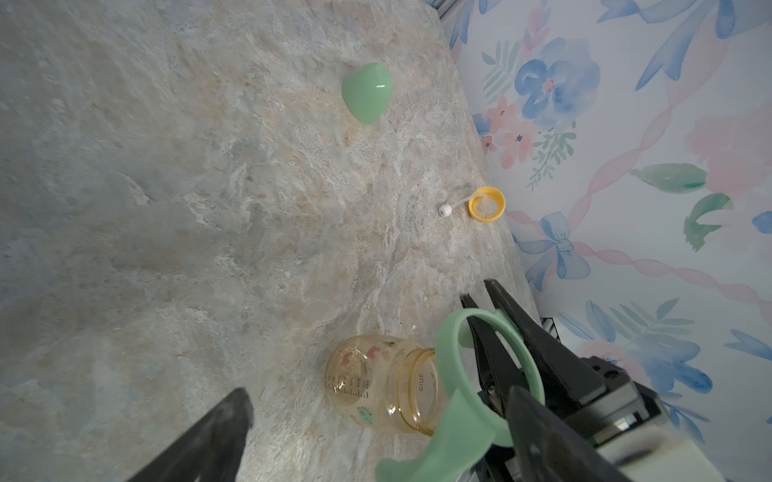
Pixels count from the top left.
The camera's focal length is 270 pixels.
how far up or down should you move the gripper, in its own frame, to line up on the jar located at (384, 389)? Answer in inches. down by 3.2 inches
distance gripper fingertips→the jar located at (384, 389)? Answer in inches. 4.1 inches
